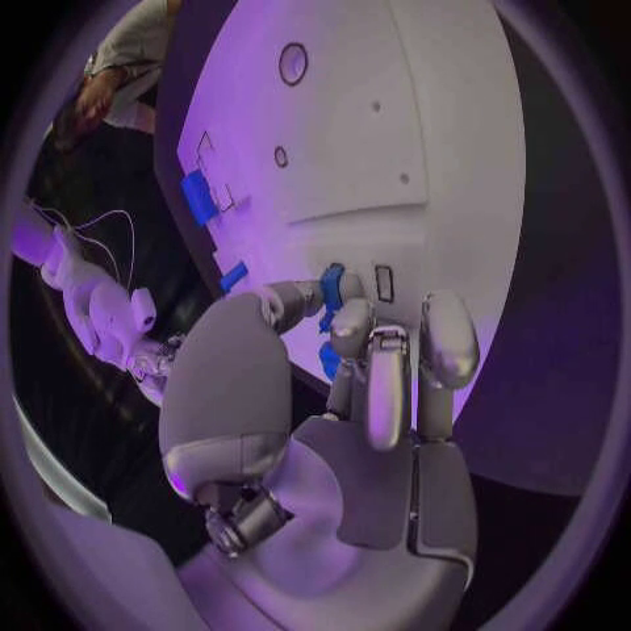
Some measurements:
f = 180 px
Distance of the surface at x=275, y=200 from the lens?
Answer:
I'd estimate 13.5 cm.
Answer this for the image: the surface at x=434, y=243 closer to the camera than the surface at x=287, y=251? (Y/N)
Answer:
Y
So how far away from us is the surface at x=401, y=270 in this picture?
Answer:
I'd estimate 10.2 cm.
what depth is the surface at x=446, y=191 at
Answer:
It's 6.6 cm away.
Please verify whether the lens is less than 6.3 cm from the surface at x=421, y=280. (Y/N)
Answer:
N
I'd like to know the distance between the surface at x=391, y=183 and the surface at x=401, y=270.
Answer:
It's about 4.3 cm.
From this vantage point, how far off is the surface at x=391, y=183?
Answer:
I'd estimate 7.8 cm.
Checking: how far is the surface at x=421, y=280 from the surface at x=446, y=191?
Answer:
My estimate is 4.5 cm.
